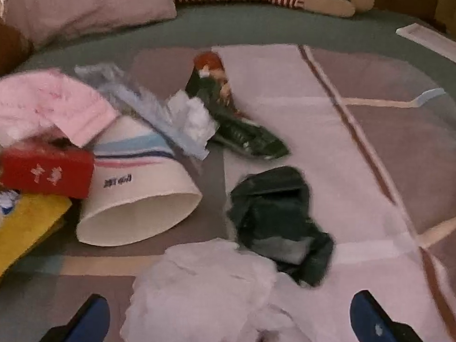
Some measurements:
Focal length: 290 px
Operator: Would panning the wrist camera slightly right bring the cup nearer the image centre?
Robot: no
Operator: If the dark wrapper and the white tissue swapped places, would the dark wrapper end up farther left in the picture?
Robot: yes
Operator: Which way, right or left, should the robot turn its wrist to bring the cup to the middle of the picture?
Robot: left
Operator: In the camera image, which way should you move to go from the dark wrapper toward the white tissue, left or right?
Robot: left
